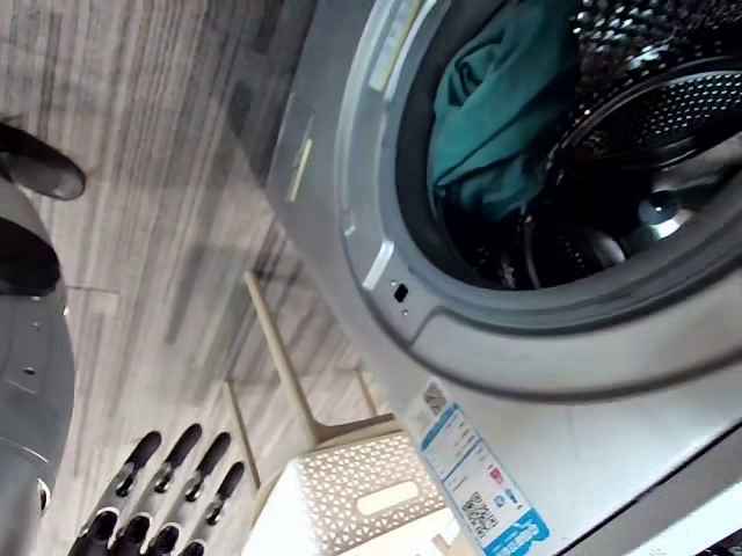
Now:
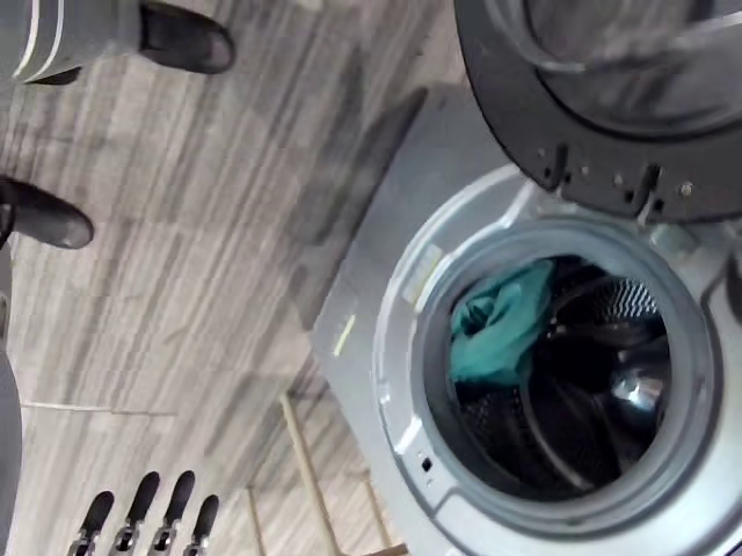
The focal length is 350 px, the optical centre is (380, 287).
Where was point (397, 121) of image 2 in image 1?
out of view
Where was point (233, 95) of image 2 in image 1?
out of view
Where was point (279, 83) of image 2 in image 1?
out of view
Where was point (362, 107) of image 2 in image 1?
out of view
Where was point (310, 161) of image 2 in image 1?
out of view
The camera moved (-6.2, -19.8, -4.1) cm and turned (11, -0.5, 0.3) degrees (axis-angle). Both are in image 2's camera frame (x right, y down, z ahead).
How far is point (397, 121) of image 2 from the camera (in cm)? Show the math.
Same point in image 1: out of view, so can't triangulate
Estimated depth ≈ 78.7 cm
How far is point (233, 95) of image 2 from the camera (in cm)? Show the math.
Same point in image 1: out of view, so can't triangulate
Estimated depth ≈ 62.8 cm
